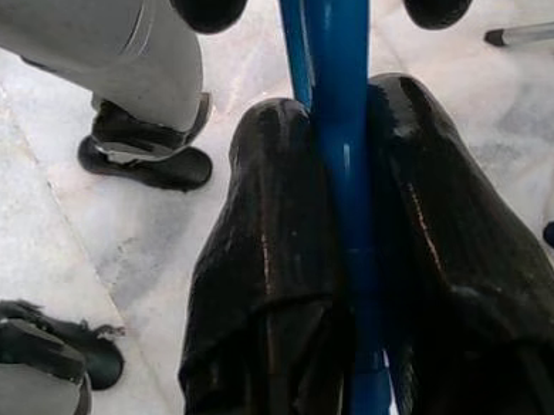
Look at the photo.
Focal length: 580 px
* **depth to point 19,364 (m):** 0.388
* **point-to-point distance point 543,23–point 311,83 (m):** 1.024
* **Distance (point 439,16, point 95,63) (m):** 0.229
